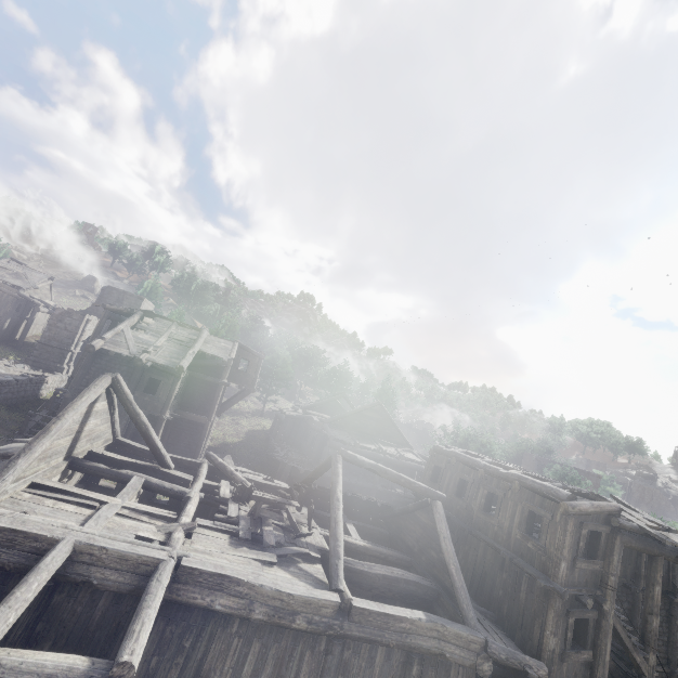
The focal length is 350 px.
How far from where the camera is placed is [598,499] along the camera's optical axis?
1331 centimetres

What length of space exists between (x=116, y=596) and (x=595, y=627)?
15.1 m

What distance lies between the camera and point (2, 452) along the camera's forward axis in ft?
37.6

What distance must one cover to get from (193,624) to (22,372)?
29.3 meters

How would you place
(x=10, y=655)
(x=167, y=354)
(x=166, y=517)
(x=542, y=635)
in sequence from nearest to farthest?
(x=10, y=655), (x=166, y=517), (x=542, y=635), (x=167, y=354)

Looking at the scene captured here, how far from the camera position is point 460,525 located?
16197 millimetres

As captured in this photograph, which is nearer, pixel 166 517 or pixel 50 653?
pixel 50 653

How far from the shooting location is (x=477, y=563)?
14700 mm

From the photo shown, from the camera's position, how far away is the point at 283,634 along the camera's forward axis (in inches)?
349

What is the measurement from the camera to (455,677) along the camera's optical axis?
9786mm

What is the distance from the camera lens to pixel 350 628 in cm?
921

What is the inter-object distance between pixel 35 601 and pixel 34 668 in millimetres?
2266

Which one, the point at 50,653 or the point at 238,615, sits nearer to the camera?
the point at 50,653

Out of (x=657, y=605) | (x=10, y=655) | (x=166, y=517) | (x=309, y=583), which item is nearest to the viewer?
(x=10, y=655)

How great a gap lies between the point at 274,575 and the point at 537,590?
9.31 meters

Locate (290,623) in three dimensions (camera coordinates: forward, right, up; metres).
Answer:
(8.83, -1.23, -7.30)

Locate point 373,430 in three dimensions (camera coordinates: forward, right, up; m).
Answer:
(29.55, 2.90, -7.93)

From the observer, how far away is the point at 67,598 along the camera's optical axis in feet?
25.5

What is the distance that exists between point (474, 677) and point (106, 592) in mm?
10222

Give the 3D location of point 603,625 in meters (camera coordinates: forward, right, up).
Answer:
(11.74, 9.03, -9.82)

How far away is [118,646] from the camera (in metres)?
7.89

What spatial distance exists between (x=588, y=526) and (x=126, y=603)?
14313mm
